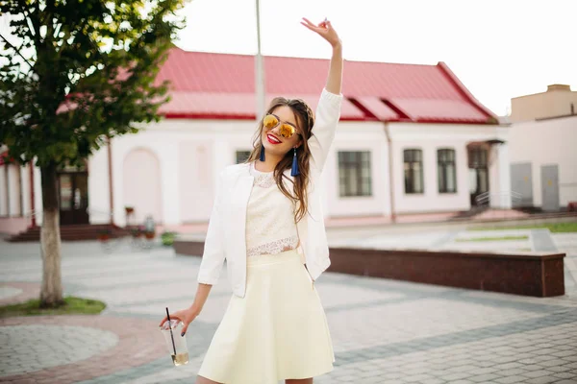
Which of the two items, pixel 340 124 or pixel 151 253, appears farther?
pixel 340 124

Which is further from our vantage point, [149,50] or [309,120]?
[149,50]

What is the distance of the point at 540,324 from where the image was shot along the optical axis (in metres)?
6.42

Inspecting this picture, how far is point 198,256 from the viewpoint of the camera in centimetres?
1764

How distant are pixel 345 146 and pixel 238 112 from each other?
5.69 meters

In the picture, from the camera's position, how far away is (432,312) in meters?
7.70

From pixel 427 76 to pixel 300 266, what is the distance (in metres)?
31.0

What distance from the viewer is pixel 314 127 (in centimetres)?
294

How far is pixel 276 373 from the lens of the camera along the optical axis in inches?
110

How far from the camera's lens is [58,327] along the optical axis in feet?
25.9

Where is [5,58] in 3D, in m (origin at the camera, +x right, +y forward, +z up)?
(-3.93, 8.54, 1.86)

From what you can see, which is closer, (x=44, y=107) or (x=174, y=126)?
(x=44, y=107)

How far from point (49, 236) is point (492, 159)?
27.7 metres

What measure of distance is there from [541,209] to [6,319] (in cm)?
874

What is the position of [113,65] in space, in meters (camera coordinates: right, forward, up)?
(-2.55, 8.99, 1.85)

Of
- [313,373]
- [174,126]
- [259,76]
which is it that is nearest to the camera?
[313,373]

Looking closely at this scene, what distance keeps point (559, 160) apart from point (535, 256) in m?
1.46

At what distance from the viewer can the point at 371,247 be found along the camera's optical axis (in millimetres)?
11695

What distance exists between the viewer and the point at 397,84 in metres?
30.1

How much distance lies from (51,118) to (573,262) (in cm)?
764

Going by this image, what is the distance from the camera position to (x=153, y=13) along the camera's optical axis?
912cm

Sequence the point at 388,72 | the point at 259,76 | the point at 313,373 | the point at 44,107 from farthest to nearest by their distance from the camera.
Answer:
the point at 388,72 → the point at 259,76 → the point at 44,107 → the point at 313,373

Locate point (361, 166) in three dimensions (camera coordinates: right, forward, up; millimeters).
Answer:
(3579, 30344, 1256)
